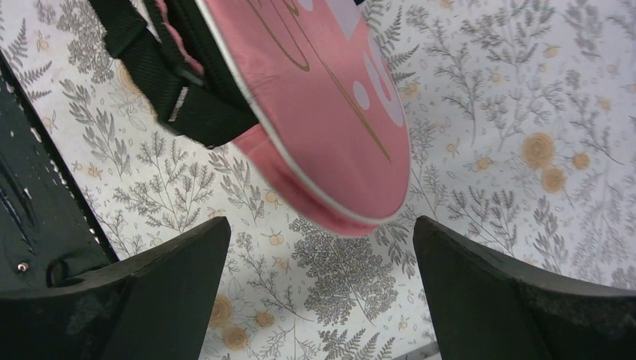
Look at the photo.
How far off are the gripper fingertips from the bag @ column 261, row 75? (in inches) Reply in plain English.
The distance separating the bag @ column 261, row 75 from the fingertips is 2.7 inches.
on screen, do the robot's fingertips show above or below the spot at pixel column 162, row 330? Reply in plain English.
The robot's fingertips appear above the spot at pixel column 162, row 330 in the camera image.
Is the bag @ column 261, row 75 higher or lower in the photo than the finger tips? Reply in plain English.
In the photo, the bag @ column 261, row 75 appears higher than the finger tips.
